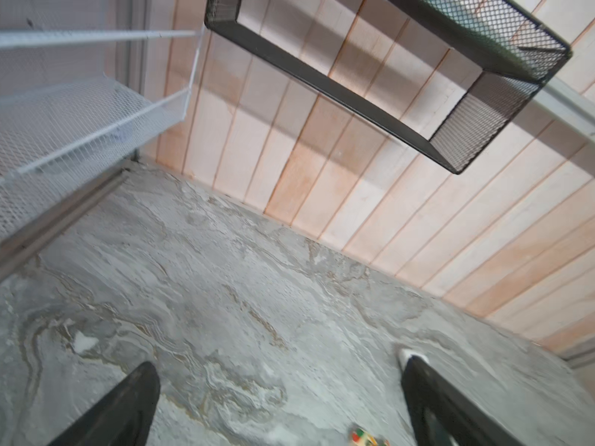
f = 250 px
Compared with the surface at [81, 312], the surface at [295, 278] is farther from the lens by 18.3 centimeters.
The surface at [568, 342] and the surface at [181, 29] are 111.9 centimeters apart.
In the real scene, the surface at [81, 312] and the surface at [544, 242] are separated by 80.0 centimeters, point to point.
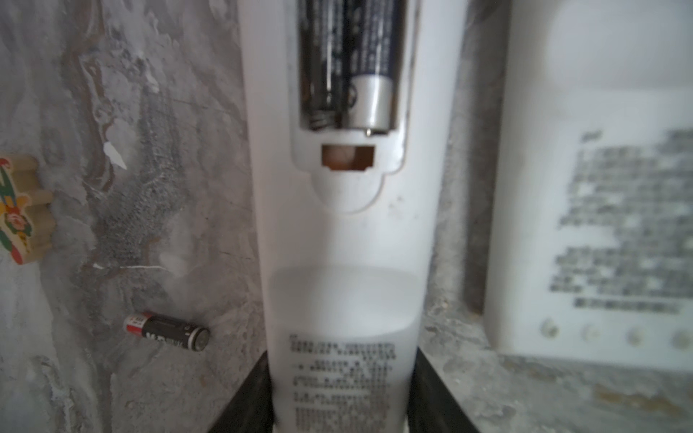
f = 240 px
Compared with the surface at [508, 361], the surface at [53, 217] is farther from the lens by 4.0 centimeters.
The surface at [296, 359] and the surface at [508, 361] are 7.5 centimeters apart.
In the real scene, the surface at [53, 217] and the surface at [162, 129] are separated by 9.1 centimeters, point to point.
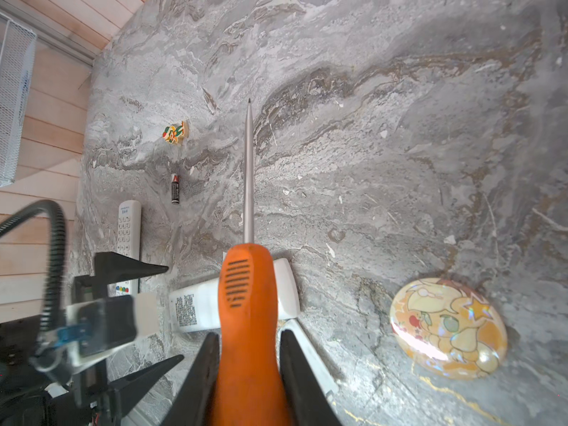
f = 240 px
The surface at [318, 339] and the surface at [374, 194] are 12.4 centimeters apart.
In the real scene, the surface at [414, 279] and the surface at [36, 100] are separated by 88.4 centimeters, point to point.
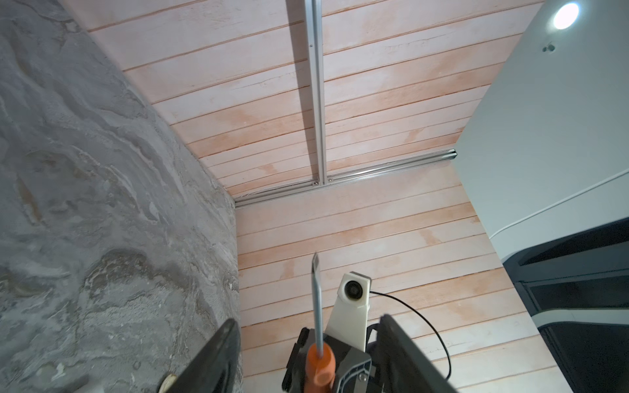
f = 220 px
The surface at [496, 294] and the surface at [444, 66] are 71.4 centimeters apart.
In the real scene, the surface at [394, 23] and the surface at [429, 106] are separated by 32.1 centimeters, point to point.
